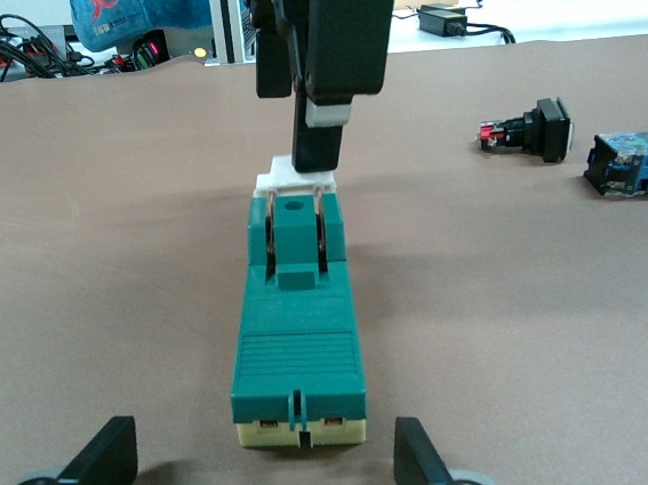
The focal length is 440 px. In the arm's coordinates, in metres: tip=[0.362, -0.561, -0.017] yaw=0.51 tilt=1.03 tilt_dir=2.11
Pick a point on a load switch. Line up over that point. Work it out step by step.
Load switch: pixel (300, 329)
Spot straight below the gripper: (264, 443)
Gap right in the image ~ 0.015 m
Gap up in the image ~ 0.021 m
Image right, in the arm's axes = (cos(yaw), sin(yaw)) = (cos(0.51), sin(0.51)) = (0.873, 0.488)
Image up, in the arm's axes = (-sin(yaw), cos(yaw)) = (-0.488, 0.873)
Move = gap right * image right + gap up * image up = 0.015 * (0.873, 0.488) + 0.021 * (-0.488, 0.873) = (0.003, 0.026) m
Goal = tip + move = (0.362, -0.561) + (0.003, 0.026) = (0.365, -0.535) m
Distance to move = sqrt(0.003**2 + 0.026**2) = 0.026 m
Lined up already (within 0.02 m)? 0.026 >= 0.02, so no
